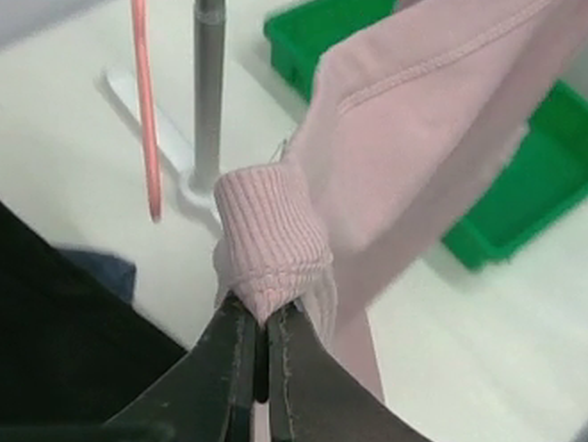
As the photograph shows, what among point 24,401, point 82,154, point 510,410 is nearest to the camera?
point 24,401

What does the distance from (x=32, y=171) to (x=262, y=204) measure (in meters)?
0.627

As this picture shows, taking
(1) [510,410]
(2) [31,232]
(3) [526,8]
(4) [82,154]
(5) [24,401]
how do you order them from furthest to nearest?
(4) [82,154] → (1) [510,410] → (2) [31,232] → (5) [24,401] → (3) [526,8]

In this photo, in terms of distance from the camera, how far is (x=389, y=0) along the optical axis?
0.905 metres

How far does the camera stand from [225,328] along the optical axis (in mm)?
116

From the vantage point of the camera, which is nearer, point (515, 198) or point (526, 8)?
point (526, 8)

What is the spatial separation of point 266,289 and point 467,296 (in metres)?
0.604

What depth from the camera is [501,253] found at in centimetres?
66.0

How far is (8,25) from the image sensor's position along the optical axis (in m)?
0.775

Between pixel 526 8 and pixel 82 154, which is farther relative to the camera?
pixel 82 154

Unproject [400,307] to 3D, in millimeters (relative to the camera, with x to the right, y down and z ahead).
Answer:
(102, 84, 683)

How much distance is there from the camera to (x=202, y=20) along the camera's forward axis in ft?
1.630

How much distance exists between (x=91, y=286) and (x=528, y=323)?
420 millimetres

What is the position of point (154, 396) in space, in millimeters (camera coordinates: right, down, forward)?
(-18, 23, 89)

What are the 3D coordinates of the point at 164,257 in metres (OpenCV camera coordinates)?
(-0.126, 0.035, 0.671)

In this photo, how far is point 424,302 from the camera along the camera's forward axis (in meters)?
0.691

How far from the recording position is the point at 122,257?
25.89 inches

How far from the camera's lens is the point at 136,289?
0.649m

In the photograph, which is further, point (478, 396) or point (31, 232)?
point (478, 396)

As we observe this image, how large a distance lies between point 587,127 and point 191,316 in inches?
19.28

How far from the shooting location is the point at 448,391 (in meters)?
0.644

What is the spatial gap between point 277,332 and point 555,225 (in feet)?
2.335

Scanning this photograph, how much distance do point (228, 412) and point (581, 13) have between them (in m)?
0.222
